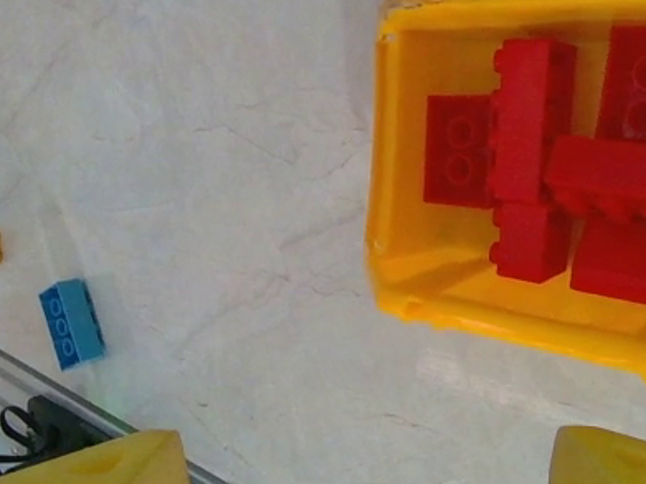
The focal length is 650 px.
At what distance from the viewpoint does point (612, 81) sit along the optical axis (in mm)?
236

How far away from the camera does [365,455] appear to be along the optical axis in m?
0.364

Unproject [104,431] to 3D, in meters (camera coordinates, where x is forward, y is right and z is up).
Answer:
(0.524, -0.171, -0.149)

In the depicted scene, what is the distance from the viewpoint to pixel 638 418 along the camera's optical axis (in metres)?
0.269

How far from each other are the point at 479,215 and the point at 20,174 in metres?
0.427

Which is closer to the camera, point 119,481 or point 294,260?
point 119,481

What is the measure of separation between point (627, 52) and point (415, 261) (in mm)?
119

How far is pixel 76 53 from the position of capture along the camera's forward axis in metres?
0.490

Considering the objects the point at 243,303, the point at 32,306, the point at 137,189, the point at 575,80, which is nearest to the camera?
the point at 575,80

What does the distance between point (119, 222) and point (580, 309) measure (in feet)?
1.158

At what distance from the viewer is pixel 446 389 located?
1.070 ft

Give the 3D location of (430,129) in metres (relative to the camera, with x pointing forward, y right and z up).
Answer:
(0.286, 0.048, 0.050)

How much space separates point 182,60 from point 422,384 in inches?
9.87

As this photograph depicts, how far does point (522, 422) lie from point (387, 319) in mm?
84

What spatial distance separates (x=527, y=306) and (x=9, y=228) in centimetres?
49.9

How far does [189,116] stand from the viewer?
0.421 meters

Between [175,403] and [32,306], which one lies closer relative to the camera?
[175,403]

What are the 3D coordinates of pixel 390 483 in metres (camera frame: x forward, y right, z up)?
(0.356, 0.037, -0.131)

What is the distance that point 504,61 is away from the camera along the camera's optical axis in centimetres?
24.9

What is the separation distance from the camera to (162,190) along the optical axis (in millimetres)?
445

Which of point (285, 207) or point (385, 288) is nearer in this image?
point (385, 288)

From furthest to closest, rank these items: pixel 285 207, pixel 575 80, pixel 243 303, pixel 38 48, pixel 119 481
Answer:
1. pixel 38 48
2. pixel 243 303
3. pixel 285 207
4. pixel 575 80
5. pixel 119 481

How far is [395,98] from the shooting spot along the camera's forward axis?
0.274 meters
